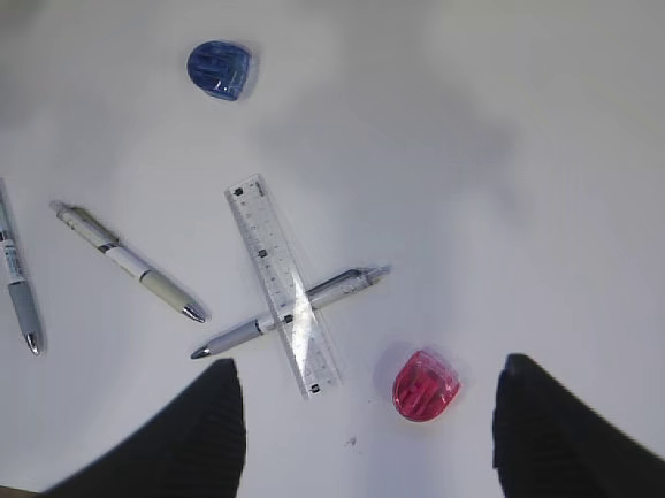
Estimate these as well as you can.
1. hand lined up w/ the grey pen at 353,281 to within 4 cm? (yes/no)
no
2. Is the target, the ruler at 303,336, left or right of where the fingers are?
left
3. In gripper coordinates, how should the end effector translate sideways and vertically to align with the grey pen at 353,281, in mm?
left by 3 mm; down by 101 mm
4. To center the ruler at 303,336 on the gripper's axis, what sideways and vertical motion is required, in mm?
left by 39 mm; down by 140 mm
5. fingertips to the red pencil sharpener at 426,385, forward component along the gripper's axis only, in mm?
194 mm
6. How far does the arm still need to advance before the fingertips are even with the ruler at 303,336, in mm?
233 mm
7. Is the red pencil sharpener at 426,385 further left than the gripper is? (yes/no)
no
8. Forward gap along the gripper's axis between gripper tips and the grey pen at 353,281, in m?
0.239 m
